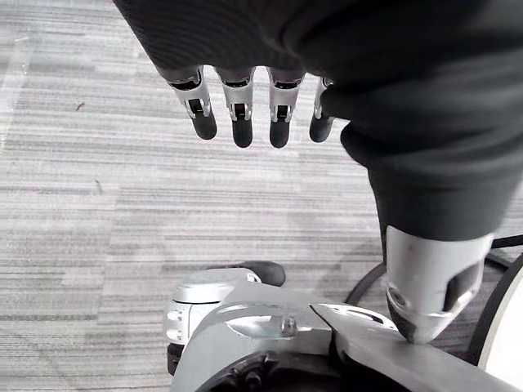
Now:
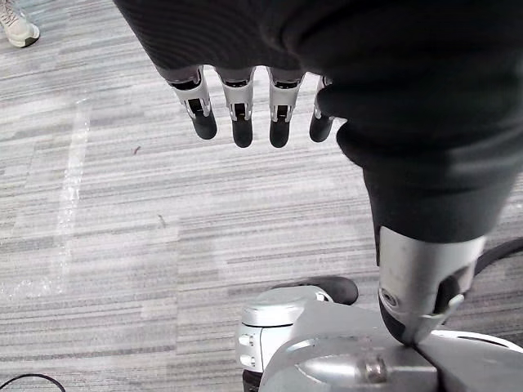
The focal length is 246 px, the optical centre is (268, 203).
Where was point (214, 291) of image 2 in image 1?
[147, 265]
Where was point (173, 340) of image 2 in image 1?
[95, 310]
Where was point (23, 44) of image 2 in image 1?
out of view
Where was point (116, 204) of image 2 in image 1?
[47, 161]
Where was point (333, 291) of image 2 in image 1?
[264, 274]
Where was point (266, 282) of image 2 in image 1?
[202, 262]
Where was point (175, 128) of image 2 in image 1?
[128, 91]
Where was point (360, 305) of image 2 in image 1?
[286, 289]
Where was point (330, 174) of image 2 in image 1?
[280, 167]
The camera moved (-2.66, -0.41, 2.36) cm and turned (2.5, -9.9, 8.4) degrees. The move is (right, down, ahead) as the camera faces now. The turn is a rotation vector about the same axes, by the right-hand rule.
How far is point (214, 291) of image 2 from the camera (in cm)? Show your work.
Match in image 1: (147, 265)
Lens distortion: small
Without the rotation = (147, 265) rotated by (-2.5, 9.9, -8.4) degrees = (205, 285)
Parallax in x = 205 - 214 = -9 px, too small to triangulate
Estimated depth ≈ 56.1 cm
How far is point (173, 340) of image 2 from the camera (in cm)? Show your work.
Match in image 1: (95, 310)
Lens distortion: small
Without the rotation = (95, 310) rotated by (-2.5, 9.9, -8.4) degrees = (165, 332)
Parallax in x = 165 - 173 = -8 px, too small to triangulate
Estimated depth ≈ 53.9 cm
